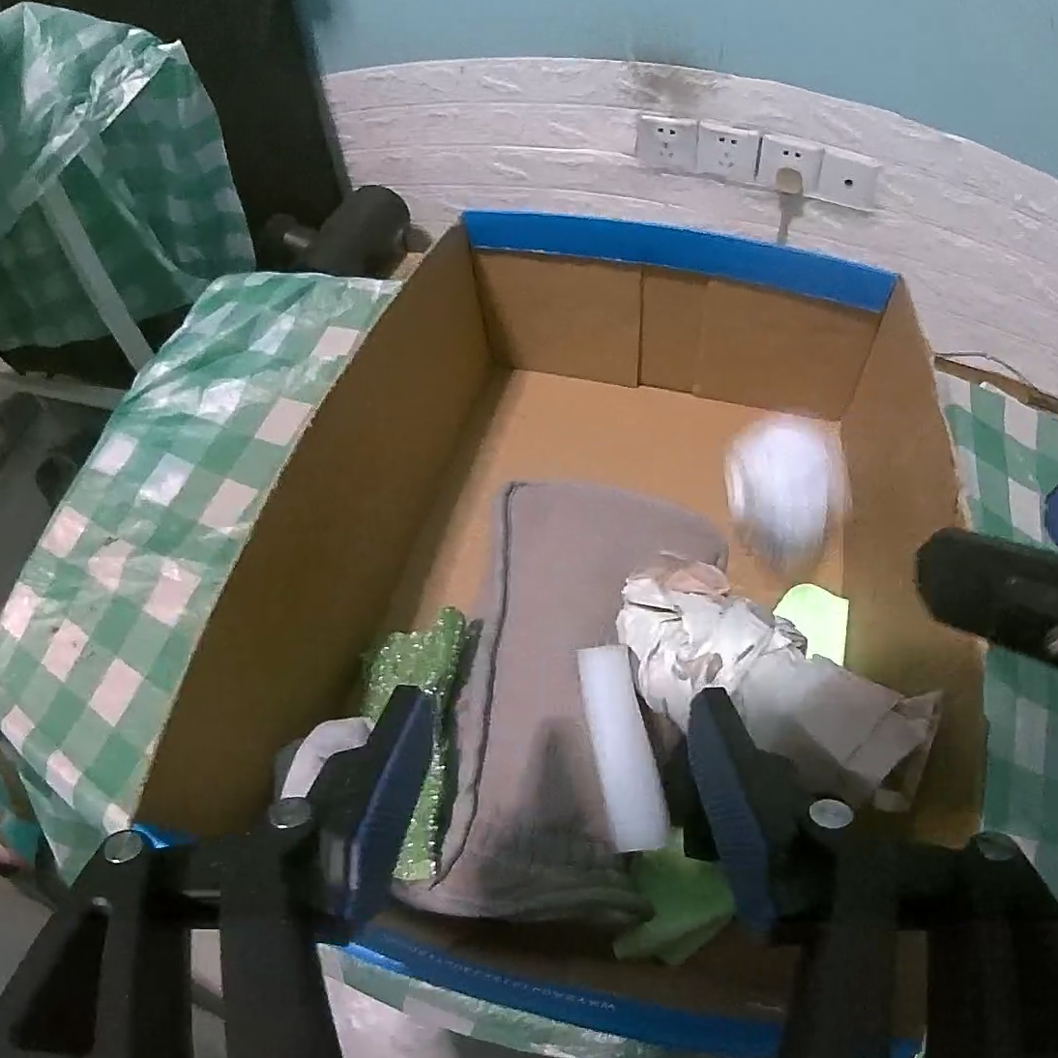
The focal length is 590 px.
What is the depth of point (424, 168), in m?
0.801
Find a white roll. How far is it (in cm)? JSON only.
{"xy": [621, 746], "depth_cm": 17.8}
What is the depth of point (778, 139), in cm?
61.6
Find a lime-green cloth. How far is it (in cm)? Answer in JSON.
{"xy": [691, 894], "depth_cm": 19.6}
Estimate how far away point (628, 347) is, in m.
0.320
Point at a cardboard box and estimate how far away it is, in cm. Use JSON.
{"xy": [573, 348], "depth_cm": 33.1}
